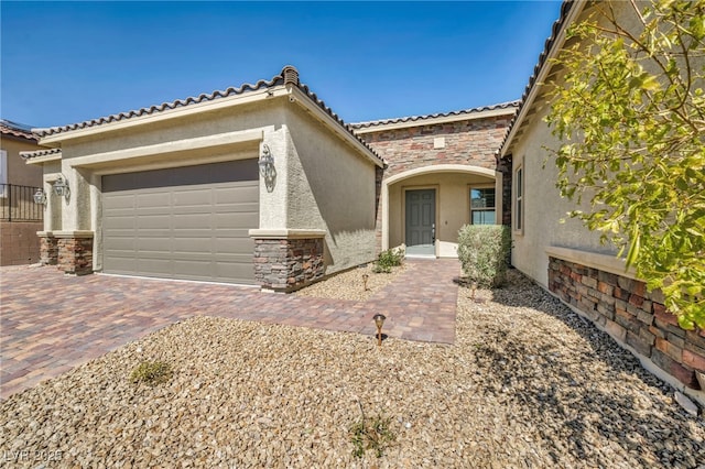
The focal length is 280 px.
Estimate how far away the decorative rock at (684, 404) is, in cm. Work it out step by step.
Endpoints: (673, 393), (698, 414)
Actual span ≈ 23.3 cm
Span in pixels = √((698 - 673)² + (414 - 393)²) = 33 px
Depth = focal length × actual span / span in pixels = 280 × 23.3 / 33 = 197.7 cm
